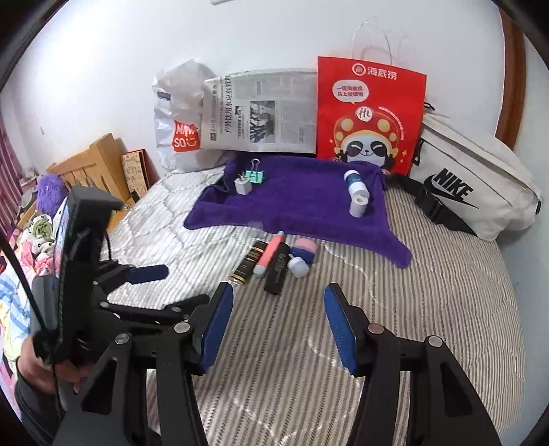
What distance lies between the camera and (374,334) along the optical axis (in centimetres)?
7.0

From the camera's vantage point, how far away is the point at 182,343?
0.217 feet

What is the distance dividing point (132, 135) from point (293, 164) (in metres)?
0.732

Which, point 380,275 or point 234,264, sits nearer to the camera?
point 380,275

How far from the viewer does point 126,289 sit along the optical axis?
0.282 meters

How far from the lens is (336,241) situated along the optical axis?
0.324 m

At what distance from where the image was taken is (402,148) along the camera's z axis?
38.0 centimetres

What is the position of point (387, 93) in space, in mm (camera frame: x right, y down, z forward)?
(217, -280, 314)

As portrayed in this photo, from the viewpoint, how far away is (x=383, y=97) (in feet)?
1.057

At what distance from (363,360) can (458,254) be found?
1.227ft

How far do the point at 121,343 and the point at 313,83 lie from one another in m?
0.479

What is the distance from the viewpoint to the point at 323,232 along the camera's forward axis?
0.322 metres

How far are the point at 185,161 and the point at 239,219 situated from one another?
281 millimetres

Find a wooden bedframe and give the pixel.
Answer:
(93, 165)

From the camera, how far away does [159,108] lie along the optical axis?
0.386 m

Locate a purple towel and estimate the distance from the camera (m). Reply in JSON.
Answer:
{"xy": [302, 199], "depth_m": 0.405}

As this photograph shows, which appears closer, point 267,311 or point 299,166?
point 267,311

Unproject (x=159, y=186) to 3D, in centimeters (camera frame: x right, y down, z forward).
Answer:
(-32.9, -13.0, 50.7)

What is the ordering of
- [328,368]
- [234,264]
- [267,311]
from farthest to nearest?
[234,264] → [267,311] → [328,368]
